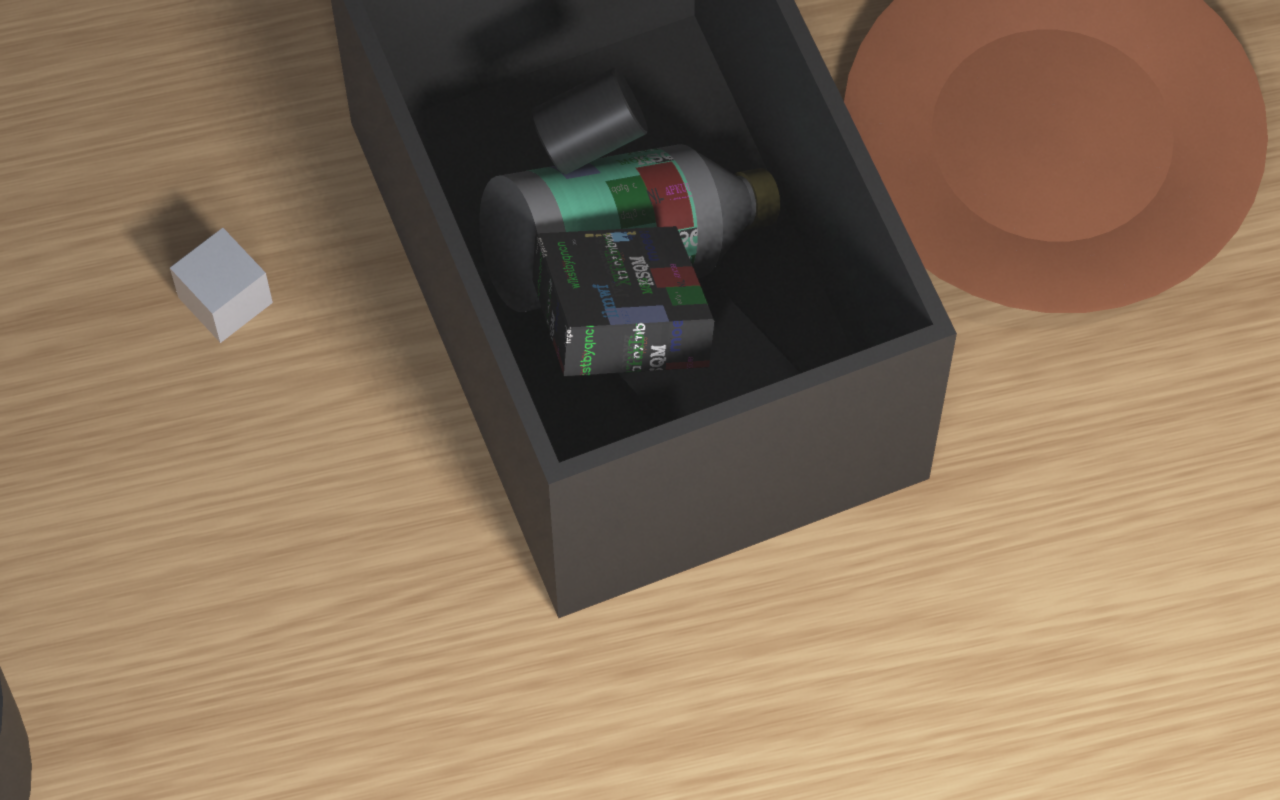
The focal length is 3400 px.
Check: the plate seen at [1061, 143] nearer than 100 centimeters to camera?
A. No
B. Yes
A

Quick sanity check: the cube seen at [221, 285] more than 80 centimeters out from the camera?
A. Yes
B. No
A

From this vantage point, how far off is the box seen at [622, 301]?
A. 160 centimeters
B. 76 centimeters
A

